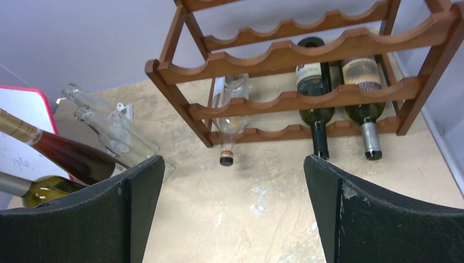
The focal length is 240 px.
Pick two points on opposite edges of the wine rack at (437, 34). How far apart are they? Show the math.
Actual span ≈ 43.4 cm
Edge pixels: (146, 73), (442, 73)
Apparent span = 442 − 146 = 296 px
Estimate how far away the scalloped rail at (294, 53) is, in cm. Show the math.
Actual span ≈ 38.9 cm
Edge pixels: (163, 77), (449, 26)
Apparent span = √((449 − 163)² + (77 − 26)²) = 291 px
Distance = focal length × actual span ÷ apparent span = 240 × 38.9 ÷ 291 = 32.1 cm
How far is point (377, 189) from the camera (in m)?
0.091
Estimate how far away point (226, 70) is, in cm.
36.5
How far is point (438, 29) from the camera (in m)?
0.279
